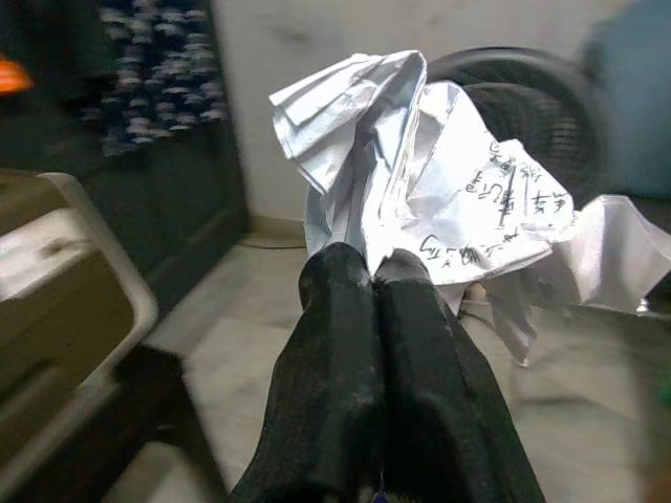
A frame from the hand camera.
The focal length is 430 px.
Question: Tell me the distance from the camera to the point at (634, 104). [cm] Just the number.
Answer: 92.6

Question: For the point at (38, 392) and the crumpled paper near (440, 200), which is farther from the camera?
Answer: point at (38, 392)

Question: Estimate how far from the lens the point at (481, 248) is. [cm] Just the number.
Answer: 11.7

